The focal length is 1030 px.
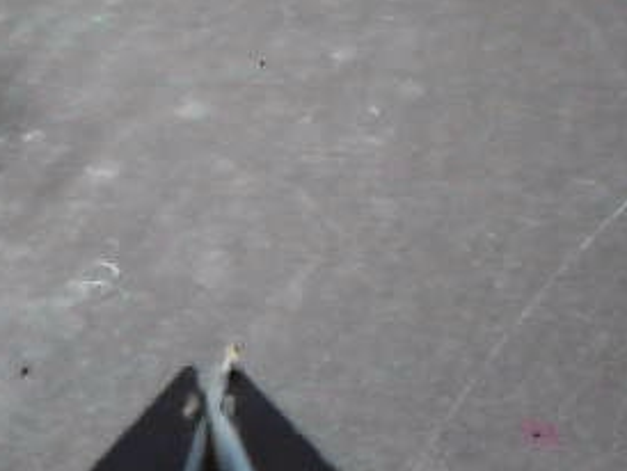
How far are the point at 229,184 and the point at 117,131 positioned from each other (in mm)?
76

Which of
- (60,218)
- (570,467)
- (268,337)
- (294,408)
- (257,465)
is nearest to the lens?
(257,465)

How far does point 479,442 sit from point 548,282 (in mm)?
78

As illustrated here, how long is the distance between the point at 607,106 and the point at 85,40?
0.275m

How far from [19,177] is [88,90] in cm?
8.3

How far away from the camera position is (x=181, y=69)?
1.692 ft

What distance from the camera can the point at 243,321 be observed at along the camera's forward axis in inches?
13.56

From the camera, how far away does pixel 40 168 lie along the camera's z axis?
44.0cm

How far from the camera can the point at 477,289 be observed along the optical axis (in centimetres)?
35.4

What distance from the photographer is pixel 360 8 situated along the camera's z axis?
0.566 metres

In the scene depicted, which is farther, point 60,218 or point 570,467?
point 60,218

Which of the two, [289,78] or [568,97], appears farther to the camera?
[289,78]

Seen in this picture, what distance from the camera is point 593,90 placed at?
0.467 meters

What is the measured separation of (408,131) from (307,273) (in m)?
0.110

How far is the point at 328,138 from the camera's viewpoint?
0.446 meters

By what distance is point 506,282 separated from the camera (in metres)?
0.356

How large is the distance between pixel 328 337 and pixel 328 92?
17.7 centimetres

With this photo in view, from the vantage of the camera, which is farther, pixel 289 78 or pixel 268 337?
pixel 289 78

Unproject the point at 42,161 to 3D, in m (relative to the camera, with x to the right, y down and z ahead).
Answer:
(-0.120, -0.033, 0.446)

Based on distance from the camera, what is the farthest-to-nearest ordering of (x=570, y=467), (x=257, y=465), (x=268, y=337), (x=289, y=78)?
(x=289, y=78)
(x=268, y=337)
(x=570, y=467)
(x=257, y=465)

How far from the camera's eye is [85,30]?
1.865ft

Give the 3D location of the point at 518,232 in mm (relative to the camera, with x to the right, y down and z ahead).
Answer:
(73, -1, 380)

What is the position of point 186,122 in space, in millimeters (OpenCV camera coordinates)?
(-58, -52, 467)
